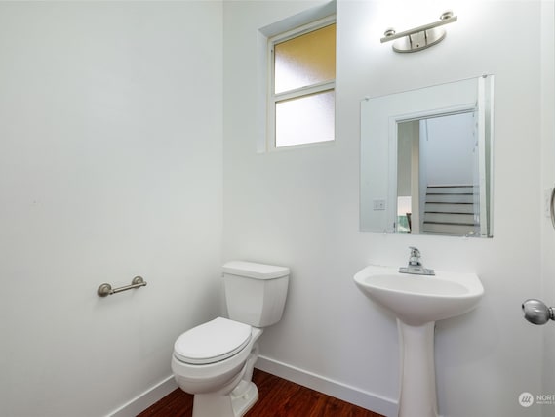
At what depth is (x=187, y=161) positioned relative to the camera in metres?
1.72

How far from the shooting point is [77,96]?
119 cm

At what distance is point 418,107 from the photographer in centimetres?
136

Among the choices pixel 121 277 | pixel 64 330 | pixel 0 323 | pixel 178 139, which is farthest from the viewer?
pixel 178 139

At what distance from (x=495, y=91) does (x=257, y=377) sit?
2091mm

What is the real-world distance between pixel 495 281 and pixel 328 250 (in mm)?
796

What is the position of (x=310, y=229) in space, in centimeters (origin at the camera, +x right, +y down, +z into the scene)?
(21, 13, 164)

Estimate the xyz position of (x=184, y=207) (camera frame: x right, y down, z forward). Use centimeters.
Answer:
(-61, -1, 171)

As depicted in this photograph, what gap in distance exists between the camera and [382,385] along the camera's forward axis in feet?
4.66

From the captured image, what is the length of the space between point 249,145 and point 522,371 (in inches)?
74.1

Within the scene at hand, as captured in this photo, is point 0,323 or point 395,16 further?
point 395,16

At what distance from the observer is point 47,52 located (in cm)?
110

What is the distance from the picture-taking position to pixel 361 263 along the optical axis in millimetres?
1482

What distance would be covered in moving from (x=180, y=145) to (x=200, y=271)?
862 millimetres

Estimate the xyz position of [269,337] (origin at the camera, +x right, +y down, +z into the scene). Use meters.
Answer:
(-0.05, 0.89, 1.81)

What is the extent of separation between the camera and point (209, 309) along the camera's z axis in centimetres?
190

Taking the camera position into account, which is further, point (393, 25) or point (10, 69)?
point (393, 25)

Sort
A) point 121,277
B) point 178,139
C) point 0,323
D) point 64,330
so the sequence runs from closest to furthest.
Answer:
point 0,323 < point 64,330 < point 121,277 < point 178,139

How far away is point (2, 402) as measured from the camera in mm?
992

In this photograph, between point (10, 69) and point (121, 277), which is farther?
point (121, 277)

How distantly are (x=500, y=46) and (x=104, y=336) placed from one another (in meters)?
2.32

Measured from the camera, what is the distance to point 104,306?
131 cm

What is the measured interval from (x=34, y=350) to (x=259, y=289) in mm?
1027
